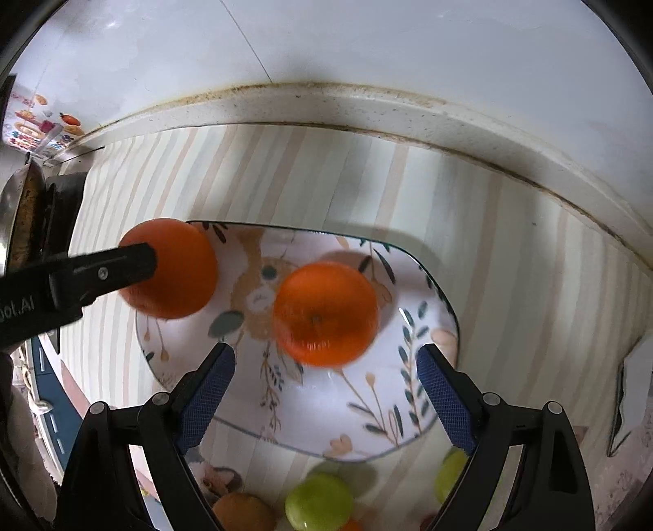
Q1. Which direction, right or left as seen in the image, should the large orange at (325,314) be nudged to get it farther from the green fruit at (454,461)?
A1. Left

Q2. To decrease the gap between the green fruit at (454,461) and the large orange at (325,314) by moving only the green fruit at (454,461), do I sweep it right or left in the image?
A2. Left

